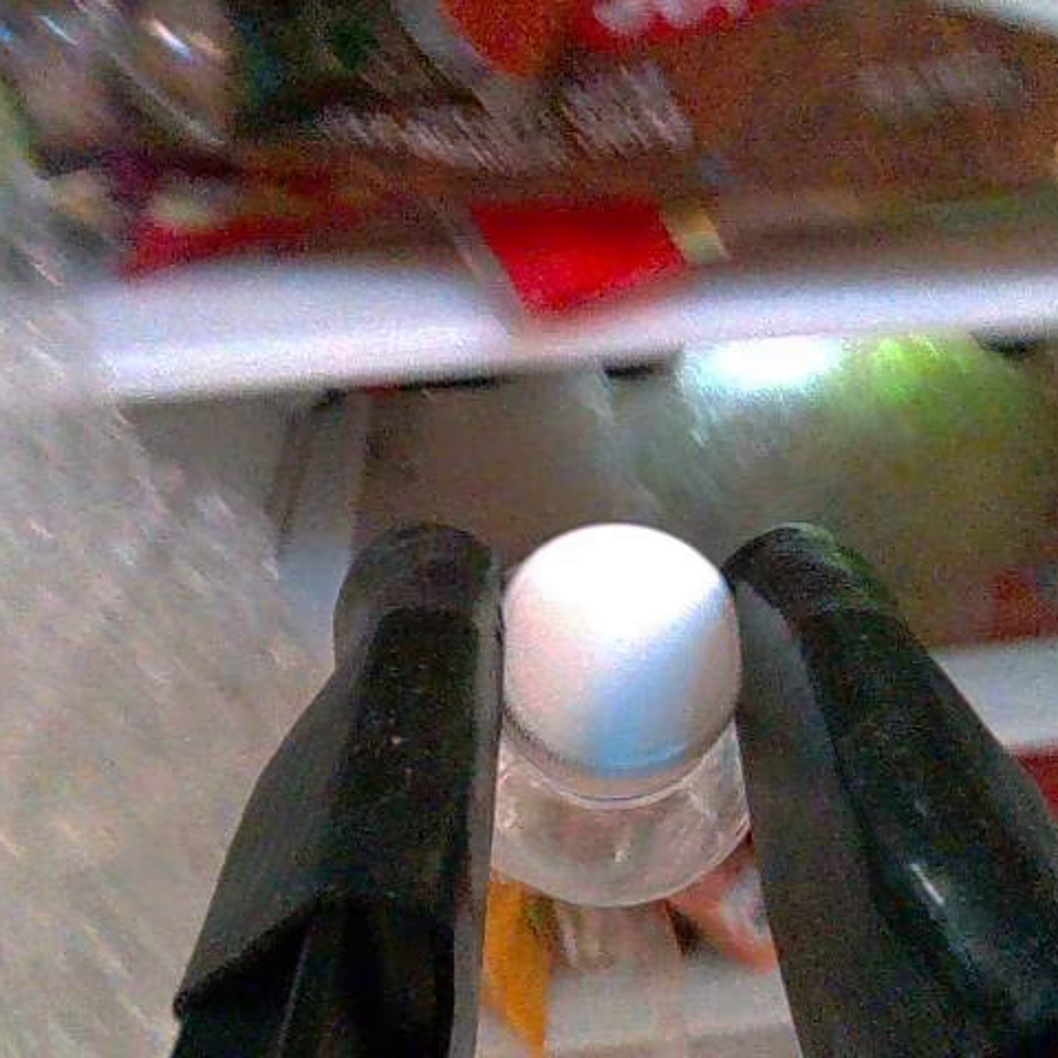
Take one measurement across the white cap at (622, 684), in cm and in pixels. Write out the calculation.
Actual size: about 2.8 cm
Opposite edges: (618, 525), (625, 796)
Size in the image = sqrt((625 - 618)^2 + (796 - 525)^2) = 271 px
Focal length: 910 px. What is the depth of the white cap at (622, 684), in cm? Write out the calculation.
Distance from the camera = focal length * actual size / size in the image = 910 * 2.8 / 271 = 9.4 cm
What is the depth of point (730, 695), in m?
0.09
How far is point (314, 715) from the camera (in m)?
0.07
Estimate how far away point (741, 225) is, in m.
0.16
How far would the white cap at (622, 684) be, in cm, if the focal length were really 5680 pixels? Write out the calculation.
Distance from the camera = focal length * actual size / size in the image = 5680 * 2.8 / 271 = 58.7 cm
